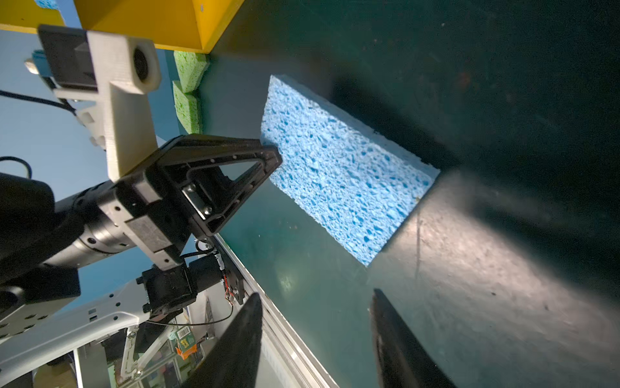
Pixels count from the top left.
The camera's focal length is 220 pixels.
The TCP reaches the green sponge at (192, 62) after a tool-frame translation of 17.7 cm to the left, 8.6 cm up and 31.1 cm forward.
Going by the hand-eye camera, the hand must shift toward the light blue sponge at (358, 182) up.
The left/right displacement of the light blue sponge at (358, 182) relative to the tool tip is 3.0 cm to the right.
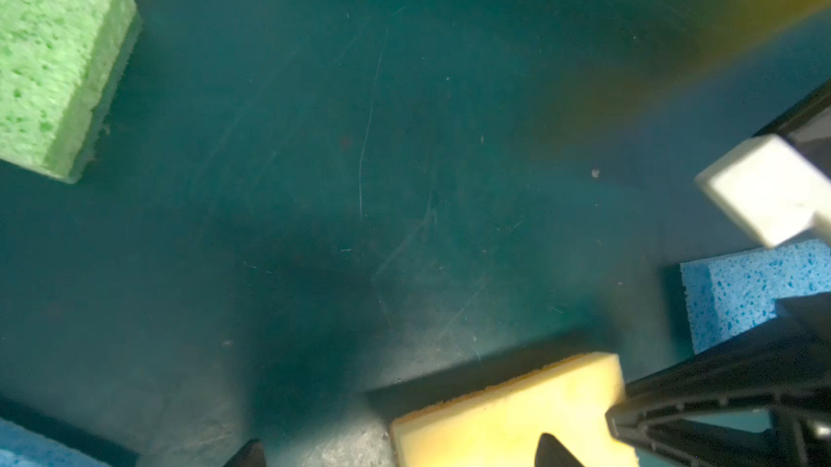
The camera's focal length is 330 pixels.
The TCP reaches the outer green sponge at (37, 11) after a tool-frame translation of 11.8 cm to the left, 10.9 cm up and 7.3 cm forward.
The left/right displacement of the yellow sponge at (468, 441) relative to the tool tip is 3.1 cm to the right.
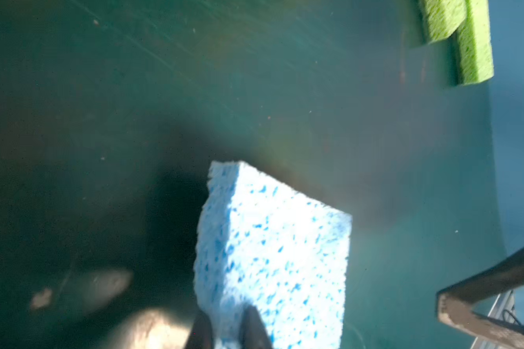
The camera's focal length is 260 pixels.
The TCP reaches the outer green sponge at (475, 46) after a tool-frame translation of 28.9 cm to the right, 6.7 cm up and 26.4 cm forward.
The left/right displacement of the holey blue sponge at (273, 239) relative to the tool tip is 1.9 cm to the right.
